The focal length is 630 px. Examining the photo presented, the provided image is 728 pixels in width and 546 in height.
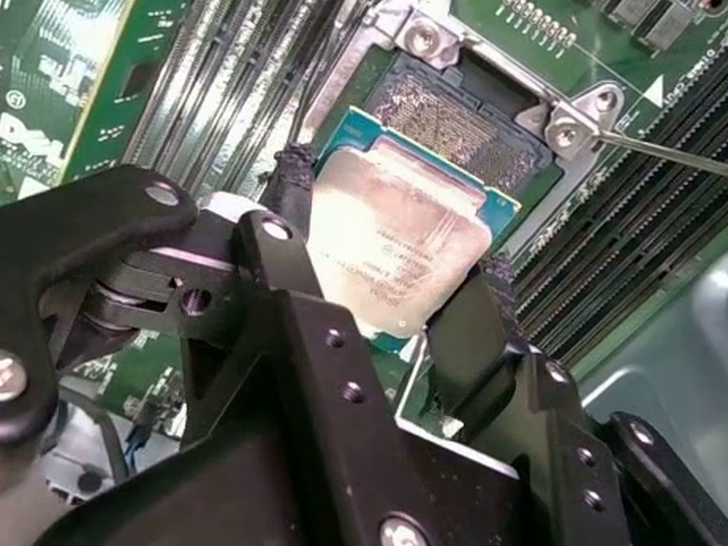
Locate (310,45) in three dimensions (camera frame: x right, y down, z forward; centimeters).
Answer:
(-1.4, -5.9, 16.4)

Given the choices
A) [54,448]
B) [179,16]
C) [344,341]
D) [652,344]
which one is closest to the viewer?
[344,341]

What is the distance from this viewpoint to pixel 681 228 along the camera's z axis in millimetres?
189

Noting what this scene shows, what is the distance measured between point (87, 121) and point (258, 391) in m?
0.09

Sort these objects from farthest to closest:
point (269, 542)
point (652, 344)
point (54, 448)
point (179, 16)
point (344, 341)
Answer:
point (54, 448), point (652, 344), point (179, 16), point (344, 341), point (269, 542)

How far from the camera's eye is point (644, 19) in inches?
6.20

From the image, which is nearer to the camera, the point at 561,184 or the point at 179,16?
the point at 179,16

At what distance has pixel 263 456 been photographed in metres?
0.07

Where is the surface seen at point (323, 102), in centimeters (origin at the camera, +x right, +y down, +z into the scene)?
(-1.1, -4.6, 17.1)

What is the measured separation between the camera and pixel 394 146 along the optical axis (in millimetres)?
139

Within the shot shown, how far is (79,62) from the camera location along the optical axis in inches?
6.63

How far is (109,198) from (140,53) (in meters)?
0.07

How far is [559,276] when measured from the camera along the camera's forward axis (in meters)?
0.20

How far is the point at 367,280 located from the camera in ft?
0.49

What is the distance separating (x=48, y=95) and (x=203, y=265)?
4.28 inches

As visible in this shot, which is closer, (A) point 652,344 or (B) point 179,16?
(B) point 179,16

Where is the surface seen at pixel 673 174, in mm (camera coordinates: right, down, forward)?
(86, -27, 178)

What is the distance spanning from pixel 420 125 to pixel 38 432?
0.438ft

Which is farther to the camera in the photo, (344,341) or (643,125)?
(643,125)

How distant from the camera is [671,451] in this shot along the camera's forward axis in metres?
0.12

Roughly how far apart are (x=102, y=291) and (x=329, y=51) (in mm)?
97

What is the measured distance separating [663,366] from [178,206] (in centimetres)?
15.9

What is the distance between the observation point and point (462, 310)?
0.15 m
